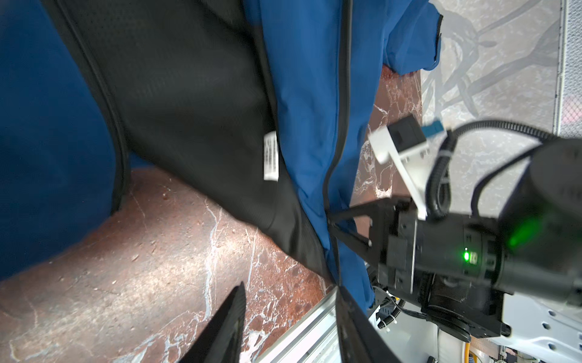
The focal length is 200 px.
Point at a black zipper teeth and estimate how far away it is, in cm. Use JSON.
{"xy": [122, 168], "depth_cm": 13.0}
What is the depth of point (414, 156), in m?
0.177
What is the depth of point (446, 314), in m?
0.263
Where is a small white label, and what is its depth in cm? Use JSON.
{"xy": [271, 150], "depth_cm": 19.4}
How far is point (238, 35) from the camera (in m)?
0.154
